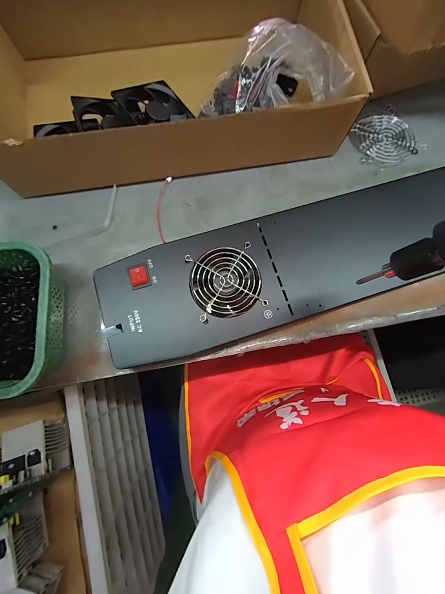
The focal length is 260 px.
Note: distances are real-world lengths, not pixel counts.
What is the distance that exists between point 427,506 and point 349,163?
435 mm

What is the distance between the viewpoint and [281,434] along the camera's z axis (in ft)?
0.905

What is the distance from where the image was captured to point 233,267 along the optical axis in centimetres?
34.2

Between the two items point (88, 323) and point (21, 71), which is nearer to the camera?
point (88, 323)

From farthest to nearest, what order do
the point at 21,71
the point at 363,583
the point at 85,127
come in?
the point at 21,71
the point at 85,127
the point at 363,583

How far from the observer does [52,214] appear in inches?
15.08

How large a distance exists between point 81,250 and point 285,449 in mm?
353

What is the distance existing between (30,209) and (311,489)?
484mm

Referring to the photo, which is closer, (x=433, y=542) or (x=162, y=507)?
(x=433, y=542)

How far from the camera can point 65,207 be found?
0.387 meters

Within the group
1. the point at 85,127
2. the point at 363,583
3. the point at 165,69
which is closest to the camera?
the point at 363,583

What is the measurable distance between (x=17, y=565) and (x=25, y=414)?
0.677 ft

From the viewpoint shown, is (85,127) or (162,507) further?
(162,507)

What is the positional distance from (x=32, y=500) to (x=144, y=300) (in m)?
0.332

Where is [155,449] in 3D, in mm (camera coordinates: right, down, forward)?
(-190, 430, 734)

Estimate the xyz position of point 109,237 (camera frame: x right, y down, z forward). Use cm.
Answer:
(-16.4, -8.6, 37.8)

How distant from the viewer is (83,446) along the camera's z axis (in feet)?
1.307

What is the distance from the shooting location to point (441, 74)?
42.2 cm

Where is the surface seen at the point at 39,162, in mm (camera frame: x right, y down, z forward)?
(-230, -168, 326)

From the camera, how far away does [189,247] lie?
348mm

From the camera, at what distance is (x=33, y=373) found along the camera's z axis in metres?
0.268

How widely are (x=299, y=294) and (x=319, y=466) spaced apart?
0.635 feet

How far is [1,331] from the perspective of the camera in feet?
1.045
